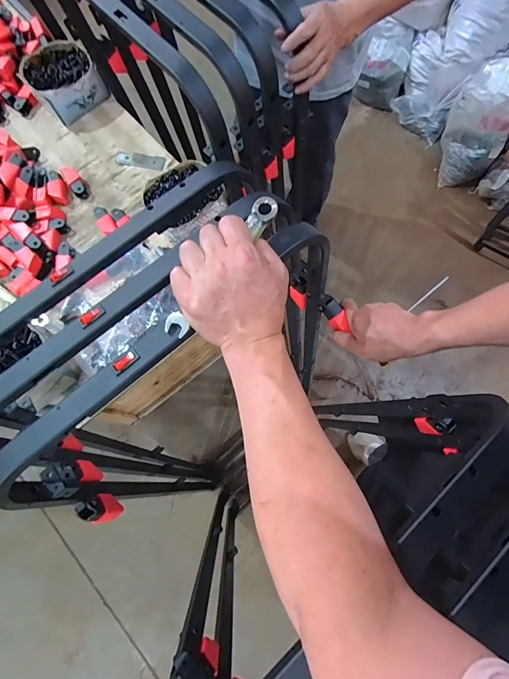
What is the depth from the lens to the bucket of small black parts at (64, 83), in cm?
84.3
